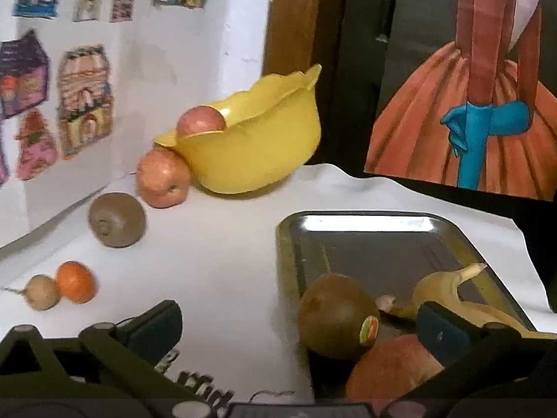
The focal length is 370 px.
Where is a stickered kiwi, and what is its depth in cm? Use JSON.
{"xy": [336, 314], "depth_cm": 21.6}
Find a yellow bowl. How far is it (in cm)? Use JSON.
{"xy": [257, 144], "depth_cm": 37.6}
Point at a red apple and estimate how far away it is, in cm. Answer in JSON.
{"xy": [392, 370], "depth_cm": 17.1}
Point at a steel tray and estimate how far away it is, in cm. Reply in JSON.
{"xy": [371, 226], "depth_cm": 41.1}
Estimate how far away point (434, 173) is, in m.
0.857
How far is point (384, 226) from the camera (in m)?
0.412
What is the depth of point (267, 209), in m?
0.439
